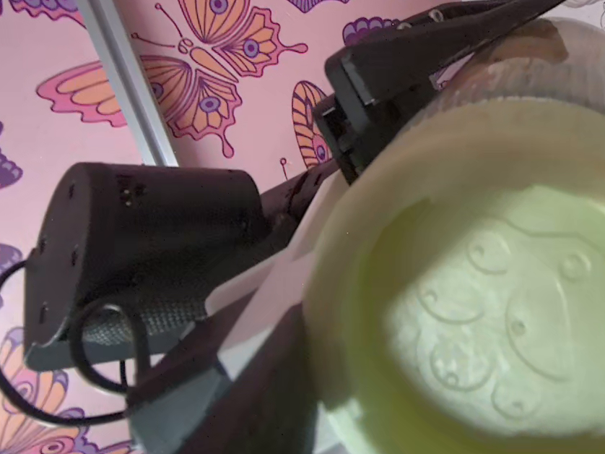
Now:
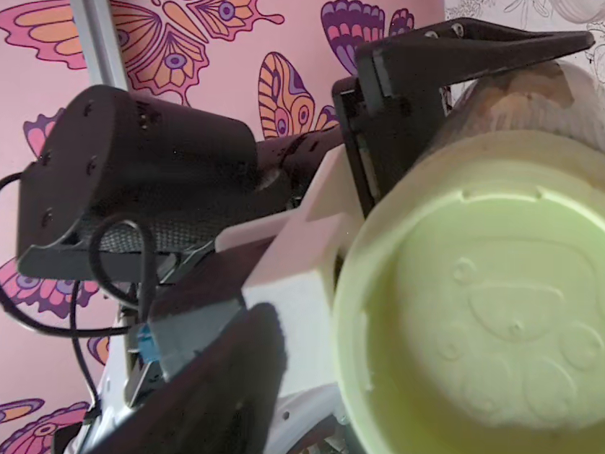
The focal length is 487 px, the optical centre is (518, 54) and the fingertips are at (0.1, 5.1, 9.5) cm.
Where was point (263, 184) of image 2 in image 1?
[271, 233]
